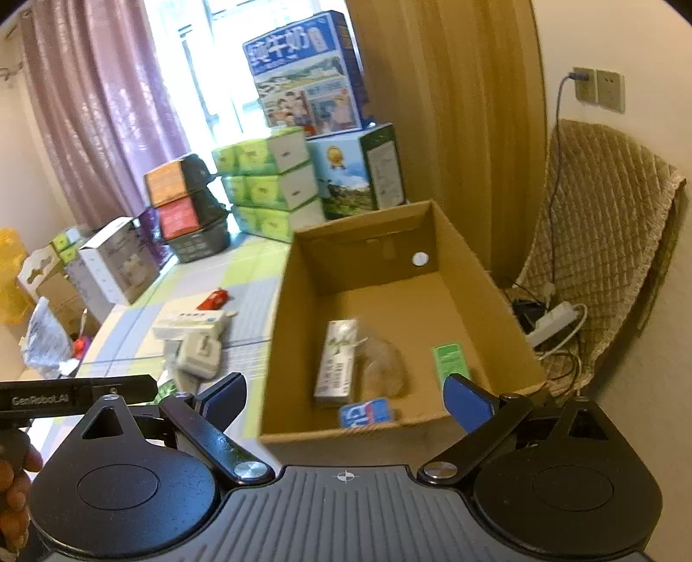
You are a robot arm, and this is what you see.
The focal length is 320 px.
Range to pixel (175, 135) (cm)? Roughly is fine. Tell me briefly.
132 centimeters or so.
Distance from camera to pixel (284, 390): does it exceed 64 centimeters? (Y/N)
N.
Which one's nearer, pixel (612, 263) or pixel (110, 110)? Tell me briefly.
Pixel (612, 263), by the look of it.
